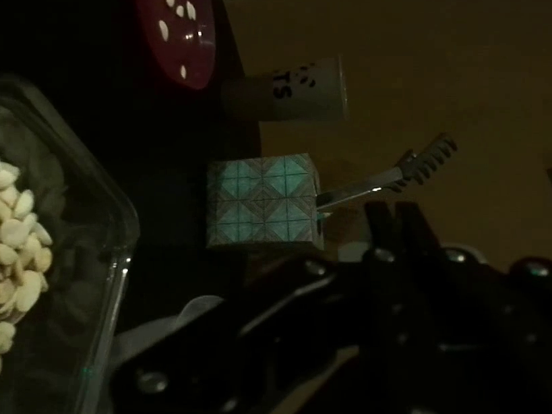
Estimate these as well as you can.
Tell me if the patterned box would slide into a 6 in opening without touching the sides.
Yep.
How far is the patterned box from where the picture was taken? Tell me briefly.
Relative to the camera, the patterned box sits at a depth of 23.3 in.
